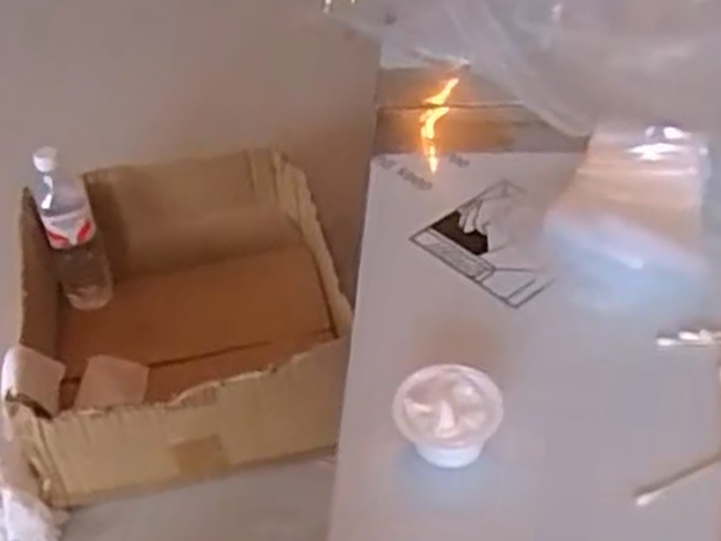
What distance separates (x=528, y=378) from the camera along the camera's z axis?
565mm

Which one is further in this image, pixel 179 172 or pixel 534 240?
pixel 179 172

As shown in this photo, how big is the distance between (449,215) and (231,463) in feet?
1.592

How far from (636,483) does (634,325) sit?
10.7 cm

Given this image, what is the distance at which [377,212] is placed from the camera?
679 millimetres

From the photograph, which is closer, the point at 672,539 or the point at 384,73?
the point at 672,539

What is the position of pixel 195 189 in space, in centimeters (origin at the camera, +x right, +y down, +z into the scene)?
(-22.0, -10.8, 131.7)

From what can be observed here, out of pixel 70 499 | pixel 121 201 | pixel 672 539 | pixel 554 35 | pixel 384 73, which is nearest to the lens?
pixel 672 539

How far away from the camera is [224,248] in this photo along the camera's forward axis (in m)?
1.345

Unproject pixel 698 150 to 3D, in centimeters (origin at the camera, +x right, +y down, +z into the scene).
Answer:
(21.3, -7.6, 63.7)

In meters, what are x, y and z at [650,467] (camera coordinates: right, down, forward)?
(0.144, 0.097, 0.505)

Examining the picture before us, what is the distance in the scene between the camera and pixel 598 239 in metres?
0.610

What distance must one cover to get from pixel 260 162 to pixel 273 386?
0.386 metres

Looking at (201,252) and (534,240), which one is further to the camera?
(201,252)

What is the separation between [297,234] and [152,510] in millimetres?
424

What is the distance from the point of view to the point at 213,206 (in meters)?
1.323

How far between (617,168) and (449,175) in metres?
0.117

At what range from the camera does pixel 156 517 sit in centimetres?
102.7

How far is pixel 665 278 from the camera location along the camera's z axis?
23.20 inches

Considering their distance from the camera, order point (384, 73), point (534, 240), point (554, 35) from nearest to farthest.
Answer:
1. point (534, 240)
2. point (554, 35)
3. point (384, 73)

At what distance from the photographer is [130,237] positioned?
1363 millimetres

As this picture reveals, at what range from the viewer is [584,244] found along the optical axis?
24.05 inches

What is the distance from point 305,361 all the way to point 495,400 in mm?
484
